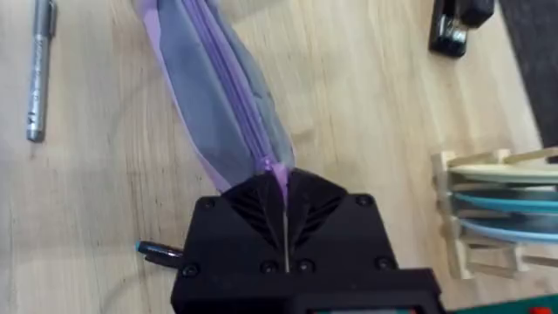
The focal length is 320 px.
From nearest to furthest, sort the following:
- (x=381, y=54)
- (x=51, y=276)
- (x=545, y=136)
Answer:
(x=51, y=276) → (x=381, y=54) → (x=545, y=136)

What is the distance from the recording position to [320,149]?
1.064 ft

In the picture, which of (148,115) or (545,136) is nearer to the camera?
(148,115)

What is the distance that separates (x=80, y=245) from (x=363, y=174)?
0.875 ft

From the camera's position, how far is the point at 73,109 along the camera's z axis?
0.290 m

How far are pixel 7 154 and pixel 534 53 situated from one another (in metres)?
1.916

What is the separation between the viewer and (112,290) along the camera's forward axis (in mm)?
269

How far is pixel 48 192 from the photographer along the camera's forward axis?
274 mm

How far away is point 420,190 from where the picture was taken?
0.336 meters

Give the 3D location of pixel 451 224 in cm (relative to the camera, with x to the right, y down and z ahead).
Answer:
(17.0, 7.3, 32.2)

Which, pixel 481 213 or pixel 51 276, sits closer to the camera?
pixel 51 276

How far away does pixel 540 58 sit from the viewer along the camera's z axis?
148.7 centimetres

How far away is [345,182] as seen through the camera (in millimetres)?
322

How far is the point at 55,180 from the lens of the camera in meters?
0.277

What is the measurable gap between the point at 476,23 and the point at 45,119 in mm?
425

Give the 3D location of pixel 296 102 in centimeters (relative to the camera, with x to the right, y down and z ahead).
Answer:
(1.3, -5.1, 32.9)

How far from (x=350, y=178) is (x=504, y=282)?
0.198 m

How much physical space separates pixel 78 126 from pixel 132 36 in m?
0.100

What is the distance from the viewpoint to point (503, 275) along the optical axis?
27.0 centimetres

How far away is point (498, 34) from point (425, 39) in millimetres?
102

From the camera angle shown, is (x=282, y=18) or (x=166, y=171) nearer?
(x=166, y=171)

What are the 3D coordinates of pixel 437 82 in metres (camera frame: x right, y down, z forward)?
(0.176, -0.080, 0.363)

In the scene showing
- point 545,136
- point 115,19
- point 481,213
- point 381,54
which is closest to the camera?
point 481,213
